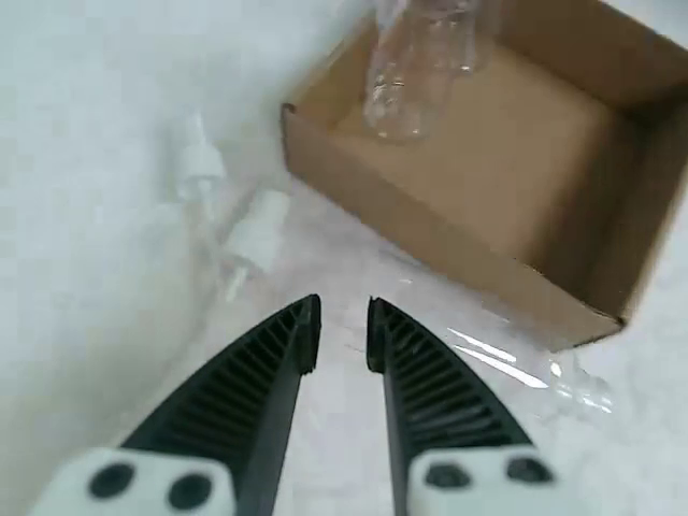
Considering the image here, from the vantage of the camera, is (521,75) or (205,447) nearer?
(205,447)

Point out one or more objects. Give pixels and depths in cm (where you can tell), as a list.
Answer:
- topless clear bottle (543, 373)
- cardboard box (430, 244): 22.3 cm

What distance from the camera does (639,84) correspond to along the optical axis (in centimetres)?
27.0

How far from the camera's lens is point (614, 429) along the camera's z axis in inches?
8.49

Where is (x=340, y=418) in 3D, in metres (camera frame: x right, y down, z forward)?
(-0.007, 0.068, 0.206)

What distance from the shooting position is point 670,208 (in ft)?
0.671

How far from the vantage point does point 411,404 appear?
0.096 m

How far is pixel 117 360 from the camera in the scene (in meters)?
0.203

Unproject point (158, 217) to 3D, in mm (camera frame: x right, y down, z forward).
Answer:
(-94, -19, 230)

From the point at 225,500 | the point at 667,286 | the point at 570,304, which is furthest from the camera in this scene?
the point at 667,286

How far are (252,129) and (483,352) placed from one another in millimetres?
163

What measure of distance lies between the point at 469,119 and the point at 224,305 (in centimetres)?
16.7

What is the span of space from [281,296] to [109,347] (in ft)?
0.245

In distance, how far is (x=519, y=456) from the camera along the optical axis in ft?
0.264

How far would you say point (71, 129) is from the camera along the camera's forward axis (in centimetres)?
24.4

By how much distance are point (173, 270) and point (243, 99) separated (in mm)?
104

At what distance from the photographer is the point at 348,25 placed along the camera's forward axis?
298mm
